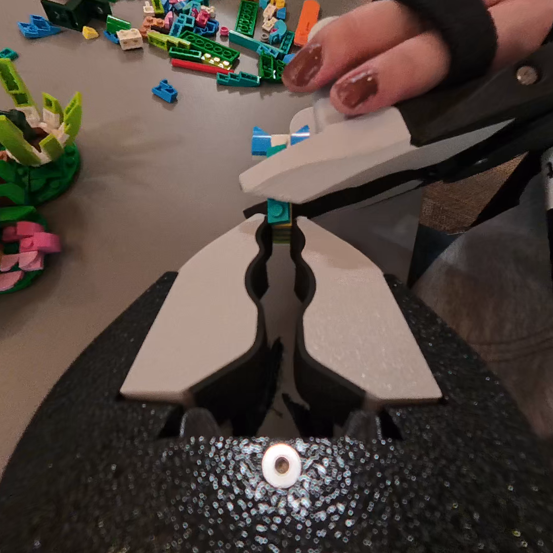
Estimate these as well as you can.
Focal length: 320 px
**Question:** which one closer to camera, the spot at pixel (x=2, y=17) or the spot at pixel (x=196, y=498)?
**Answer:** The spot at pixel (x=196, y=498)

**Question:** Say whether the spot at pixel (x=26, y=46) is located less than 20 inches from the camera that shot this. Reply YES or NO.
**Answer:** YES

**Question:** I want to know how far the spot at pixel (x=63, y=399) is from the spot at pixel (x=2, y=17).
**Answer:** About 12.5 inches

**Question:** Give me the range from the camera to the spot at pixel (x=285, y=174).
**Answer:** About 4.0 inches

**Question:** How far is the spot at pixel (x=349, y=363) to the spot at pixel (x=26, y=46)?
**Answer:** About 12.2 inches

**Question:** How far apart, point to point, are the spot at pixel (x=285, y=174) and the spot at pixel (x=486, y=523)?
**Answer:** About 3.6 inches

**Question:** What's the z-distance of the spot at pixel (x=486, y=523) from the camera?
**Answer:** About 1.9 inches

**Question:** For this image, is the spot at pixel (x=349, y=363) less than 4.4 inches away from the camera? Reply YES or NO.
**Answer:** YES

